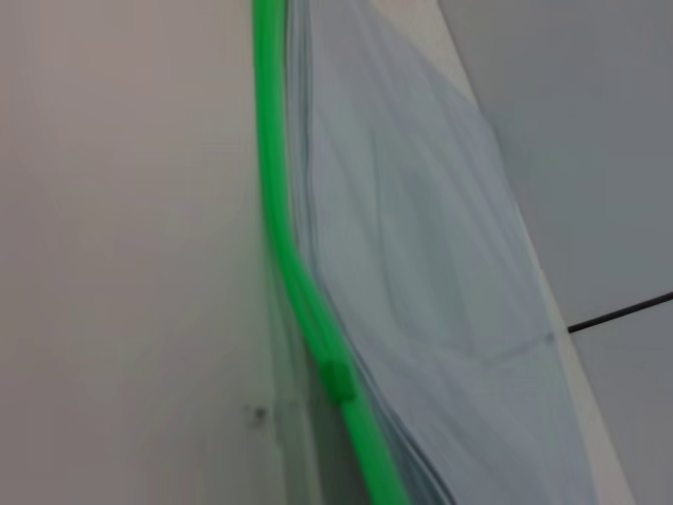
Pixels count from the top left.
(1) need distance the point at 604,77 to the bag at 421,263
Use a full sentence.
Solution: The distance from the point at 604,77 to the bag at 421,263 is 22.0cm.
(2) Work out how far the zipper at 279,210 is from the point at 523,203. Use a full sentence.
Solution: Taking depth into account, the zipper at 279,210 and the point at 523,203 are 27.3cm apart.
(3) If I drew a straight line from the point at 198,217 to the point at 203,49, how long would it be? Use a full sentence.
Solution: In the real scene, the point at 198,217 and the point at 203,49 are separated by 7.2cm, point to point.
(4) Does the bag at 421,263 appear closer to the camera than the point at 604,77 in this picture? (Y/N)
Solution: Y.
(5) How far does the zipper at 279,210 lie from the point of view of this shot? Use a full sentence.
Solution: The photo places the zipper at 279,210 at a depth of 22.7cm.
